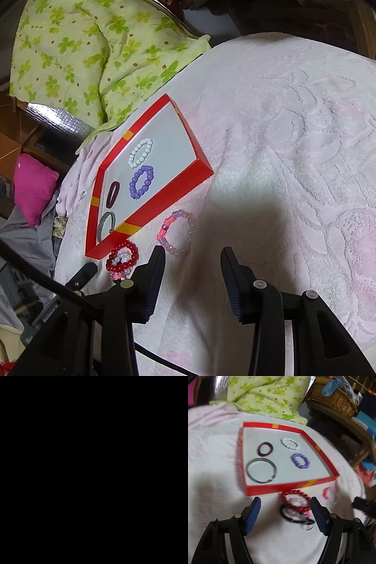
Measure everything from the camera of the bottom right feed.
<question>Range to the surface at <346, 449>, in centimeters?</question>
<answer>68.3 centimeters</answer>
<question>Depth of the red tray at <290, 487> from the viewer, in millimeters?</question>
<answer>165 millimeters</answer>
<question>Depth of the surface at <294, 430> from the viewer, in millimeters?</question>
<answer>368 millimeters</answer>
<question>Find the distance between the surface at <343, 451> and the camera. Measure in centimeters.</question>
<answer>71.2 centimeters</answer>
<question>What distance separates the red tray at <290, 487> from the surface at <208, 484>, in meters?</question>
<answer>0.163 meters</answer>
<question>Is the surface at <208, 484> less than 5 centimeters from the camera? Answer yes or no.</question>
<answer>no</answer>
